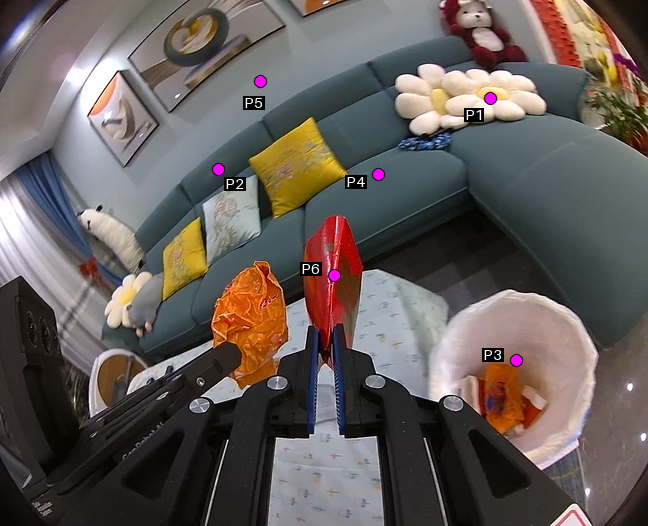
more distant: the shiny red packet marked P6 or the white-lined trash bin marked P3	white-lined trash bin
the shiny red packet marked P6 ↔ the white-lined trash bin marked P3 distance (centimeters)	47
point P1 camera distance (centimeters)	79
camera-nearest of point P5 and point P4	point P4
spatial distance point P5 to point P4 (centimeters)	100
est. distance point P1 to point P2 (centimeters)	159
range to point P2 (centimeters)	139
